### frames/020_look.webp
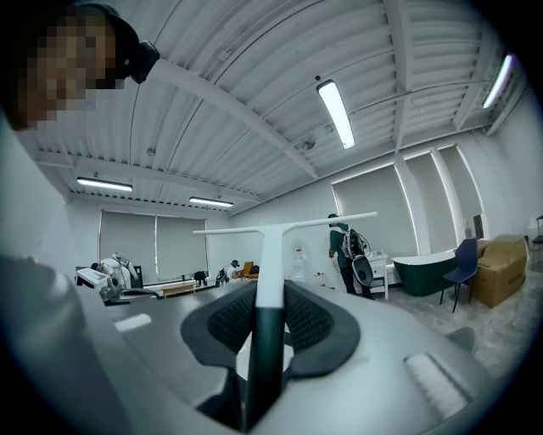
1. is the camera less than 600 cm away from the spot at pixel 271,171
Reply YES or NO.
YES.
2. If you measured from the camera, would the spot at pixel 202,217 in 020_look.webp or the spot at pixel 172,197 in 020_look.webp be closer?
The spot at pixel 172,197 in 020_look.webp.
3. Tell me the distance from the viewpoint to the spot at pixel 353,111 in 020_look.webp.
~118 cm.
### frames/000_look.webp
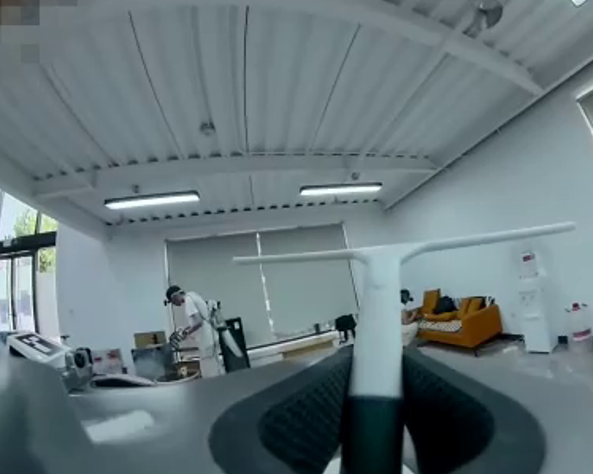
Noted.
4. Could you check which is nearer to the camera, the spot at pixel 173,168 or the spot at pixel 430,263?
The spot at pixel 173,168.
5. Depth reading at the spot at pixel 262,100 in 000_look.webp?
~202 cm.
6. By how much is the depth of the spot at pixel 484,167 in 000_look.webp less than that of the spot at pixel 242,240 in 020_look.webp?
235 cm.
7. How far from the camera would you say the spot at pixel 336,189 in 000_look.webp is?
~320 cm.
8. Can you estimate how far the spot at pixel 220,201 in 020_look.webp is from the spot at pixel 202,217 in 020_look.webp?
~186 cm.
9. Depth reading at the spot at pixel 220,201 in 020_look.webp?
~324 cm.
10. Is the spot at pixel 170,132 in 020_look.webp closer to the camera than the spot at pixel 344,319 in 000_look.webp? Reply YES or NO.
YES.
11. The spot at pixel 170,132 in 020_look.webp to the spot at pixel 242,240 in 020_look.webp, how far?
~406 cm.
